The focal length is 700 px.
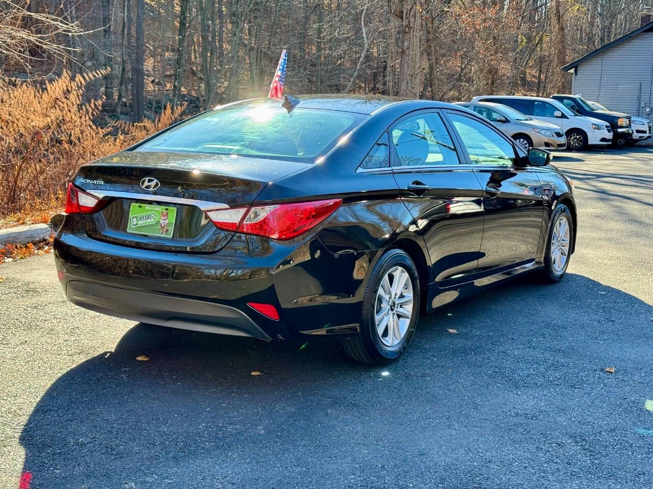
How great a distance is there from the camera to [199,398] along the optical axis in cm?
376

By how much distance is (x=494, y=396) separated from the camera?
3949 mm

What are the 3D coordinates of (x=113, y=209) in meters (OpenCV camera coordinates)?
(-1.18, -0.20, 3.89)

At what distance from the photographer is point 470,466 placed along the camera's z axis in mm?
3137

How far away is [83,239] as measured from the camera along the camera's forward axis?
397 cm

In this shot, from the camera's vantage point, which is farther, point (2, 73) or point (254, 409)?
point (2, 73)

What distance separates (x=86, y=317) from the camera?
200 inches

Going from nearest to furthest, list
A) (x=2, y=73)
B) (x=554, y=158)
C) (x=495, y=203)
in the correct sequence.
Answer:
(x=495, y=203) < (x=2, y=73) < (x=554, y=158)

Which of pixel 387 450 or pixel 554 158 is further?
pixel 554 158

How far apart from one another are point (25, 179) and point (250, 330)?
672 cm

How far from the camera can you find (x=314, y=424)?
3504mm

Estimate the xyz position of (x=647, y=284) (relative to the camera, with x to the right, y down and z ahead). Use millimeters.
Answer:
(3032, 378, 6645)

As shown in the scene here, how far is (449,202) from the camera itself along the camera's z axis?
4805mm

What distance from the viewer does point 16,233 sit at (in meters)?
7.28

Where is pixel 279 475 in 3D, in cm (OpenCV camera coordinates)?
(-20, 98, 298)

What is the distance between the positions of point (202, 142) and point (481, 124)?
8.02 ft

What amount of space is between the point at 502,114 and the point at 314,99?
17.4 metres

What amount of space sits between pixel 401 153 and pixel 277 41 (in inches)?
1541

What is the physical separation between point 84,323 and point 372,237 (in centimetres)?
225

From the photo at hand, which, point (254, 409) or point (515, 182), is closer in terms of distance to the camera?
point (254, 409)

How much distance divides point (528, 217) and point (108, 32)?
3018 cm

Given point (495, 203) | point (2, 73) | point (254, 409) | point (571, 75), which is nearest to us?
point (254, 409)

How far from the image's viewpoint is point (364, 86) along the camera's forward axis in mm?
43969
